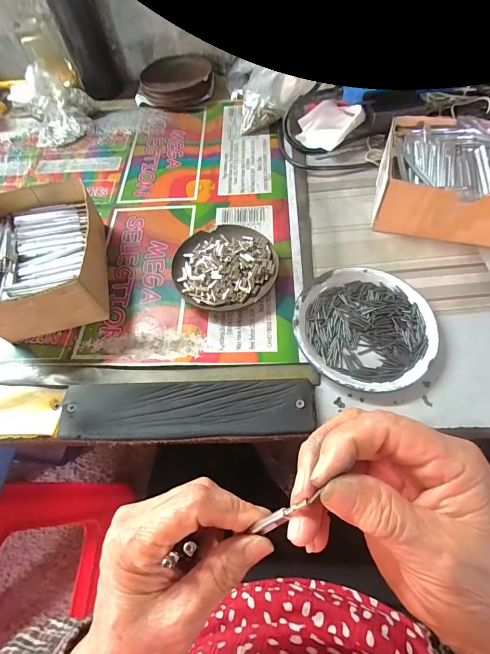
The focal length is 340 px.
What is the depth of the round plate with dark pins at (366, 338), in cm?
34.0
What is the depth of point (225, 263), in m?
0.365
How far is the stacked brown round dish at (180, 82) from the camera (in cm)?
56.2
